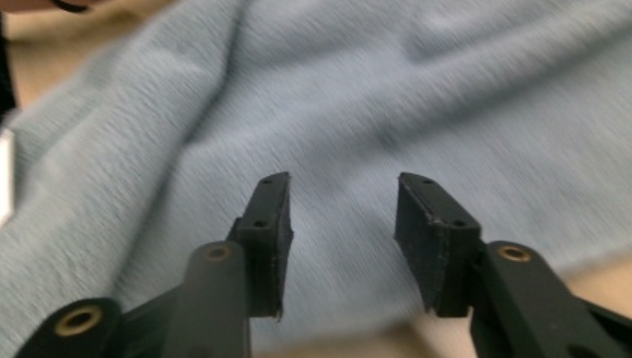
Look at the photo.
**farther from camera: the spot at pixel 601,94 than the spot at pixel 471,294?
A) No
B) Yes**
B

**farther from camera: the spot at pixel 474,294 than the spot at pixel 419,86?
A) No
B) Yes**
A

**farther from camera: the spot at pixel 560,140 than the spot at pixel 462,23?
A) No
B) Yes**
A

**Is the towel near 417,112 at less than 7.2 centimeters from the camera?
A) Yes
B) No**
B

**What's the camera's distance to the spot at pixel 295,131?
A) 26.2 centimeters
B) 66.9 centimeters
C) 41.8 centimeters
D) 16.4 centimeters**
D

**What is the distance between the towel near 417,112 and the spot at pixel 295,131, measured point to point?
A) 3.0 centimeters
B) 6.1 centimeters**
B

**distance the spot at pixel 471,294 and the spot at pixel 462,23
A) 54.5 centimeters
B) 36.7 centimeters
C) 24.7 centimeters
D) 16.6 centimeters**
D

